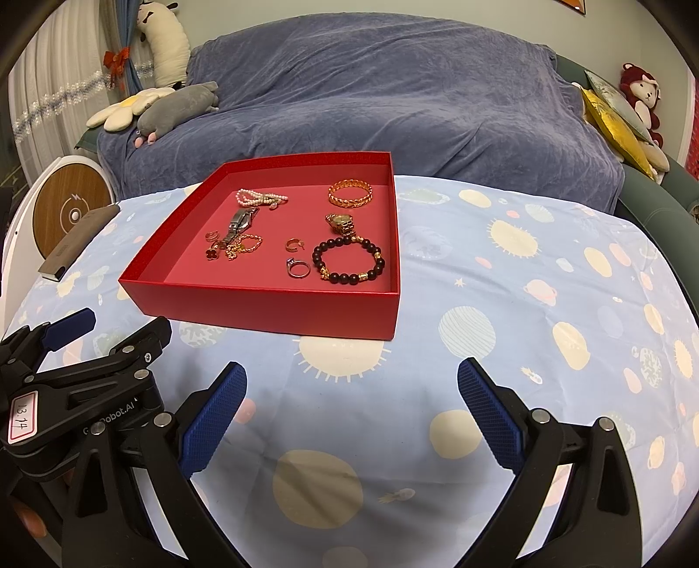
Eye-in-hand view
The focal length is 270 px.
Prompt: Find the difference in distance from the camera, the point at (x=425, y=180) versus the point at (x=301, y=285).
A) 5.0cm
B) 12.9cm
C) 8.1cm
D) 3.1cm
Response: B

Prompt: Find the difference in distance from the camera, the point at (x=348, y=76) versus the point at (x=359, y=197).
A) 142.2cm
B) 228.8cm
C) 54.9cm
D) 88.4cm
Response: C

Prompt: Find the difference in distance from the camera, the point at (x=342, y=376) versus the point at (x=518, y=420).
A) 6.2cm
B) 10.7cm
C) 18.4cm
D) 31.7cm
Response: B

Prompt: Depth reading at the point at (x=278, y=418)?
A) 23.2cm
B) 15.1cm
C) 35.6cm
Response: B

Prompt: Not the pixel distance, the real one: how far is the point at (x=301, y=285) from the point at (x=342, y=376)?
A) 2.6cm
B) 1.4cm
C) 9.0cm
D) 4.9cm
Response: C

